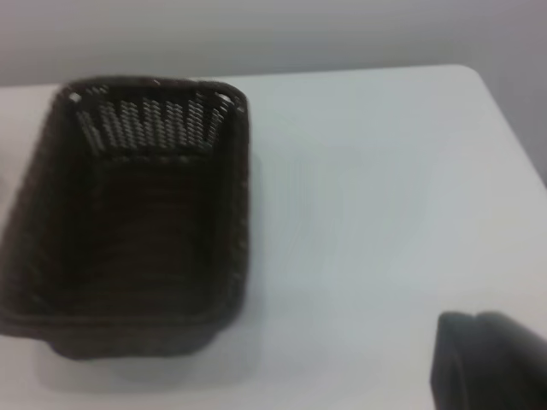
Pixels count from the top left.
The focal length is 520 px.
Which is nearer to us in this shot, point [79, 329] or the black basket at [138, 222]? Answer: point [79, 329]
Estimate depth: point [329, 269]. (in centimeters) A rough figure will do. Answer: 48 centimeters
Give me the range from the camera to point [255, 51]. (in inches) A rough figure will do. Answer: 27 inches
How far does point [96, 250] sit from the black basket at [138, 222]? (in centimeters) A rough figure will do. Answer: 5 centimeters
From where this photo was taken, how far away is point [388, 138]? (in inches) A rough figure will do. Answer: 23 inches
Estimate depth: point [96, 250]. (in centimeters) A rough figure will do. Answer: 49 centimeters
